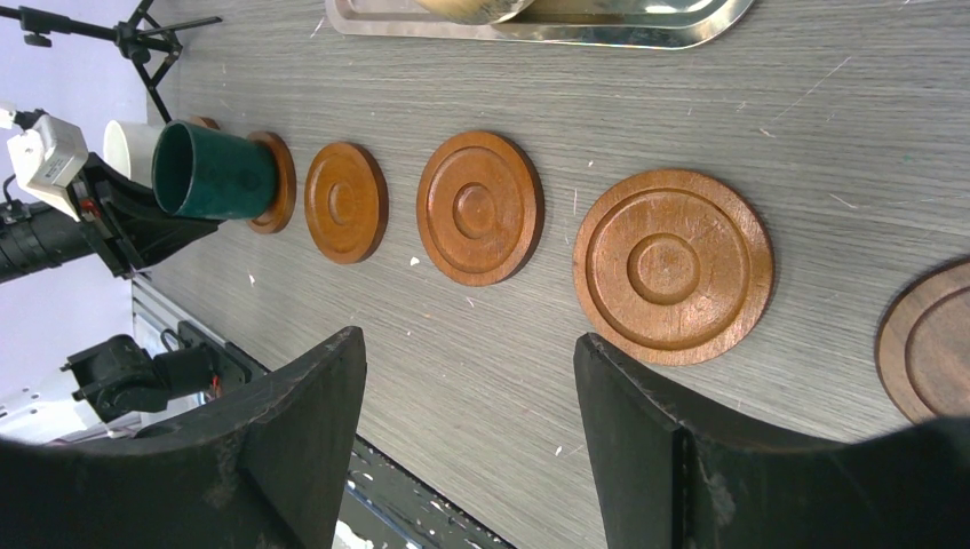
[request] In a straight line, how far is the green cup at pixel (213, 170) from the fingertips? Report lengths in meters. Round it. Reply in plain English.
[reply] Looks like 0.41 meters.
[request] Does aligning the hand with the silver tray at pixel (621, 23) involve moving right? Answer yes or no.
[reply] Yes.
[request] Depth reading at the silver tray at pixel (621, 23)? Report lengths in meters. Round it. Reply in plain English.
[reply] The depth is 0.28 meters.
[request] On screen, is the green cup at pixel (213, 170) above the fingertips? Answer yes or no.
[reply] Yes.
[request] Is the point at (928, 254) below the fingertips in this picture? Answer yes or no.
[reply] No.
